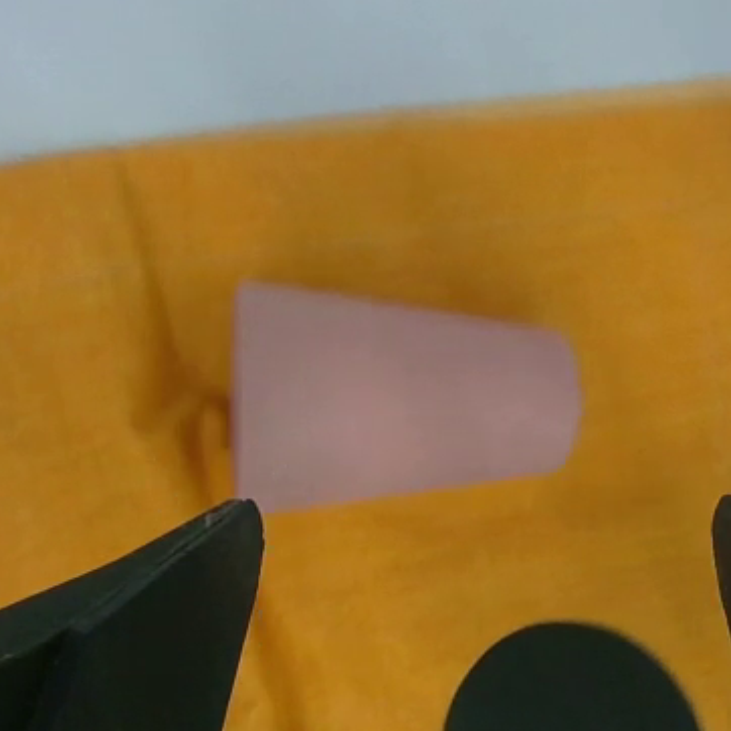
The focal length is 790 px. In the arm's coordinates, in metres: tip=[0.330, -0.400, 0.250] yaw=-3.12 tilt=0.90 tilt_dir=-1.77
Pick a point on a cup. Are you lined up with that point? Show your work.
Cup: pixel (398, 421)
Where the gripper would land if it went straight down: (363, 459)
Offset right in the picture ~ 0.016 m
Offset up in the picture ~ 0.017 m
Picture right, in the arm's axes = (cos(yaw), sin(yaw)) = (cos(-3.12), sin(-3.12)) = (-1.000, -0.022)
Picture up, in the arm's axes = (-sin(yaw), cos(yaw)) = (0.022, -1.000)
Move = offset right * picture right + offset up * picture up = 0.016 * (-1.000, -0.022) + 0.017 * (0.022, -1.000) = (-0.016, -0.017) m
New position = tip + move = (0.330, -0.400) + (-0.016, -0.017) = (0.314, -0.417) m
Distance to move = sqrt((-0.016)**2 + (-0.017)**2) = 0.023 m
Lined up (within 0.02 m)? 0.023 >= 0.02, so no
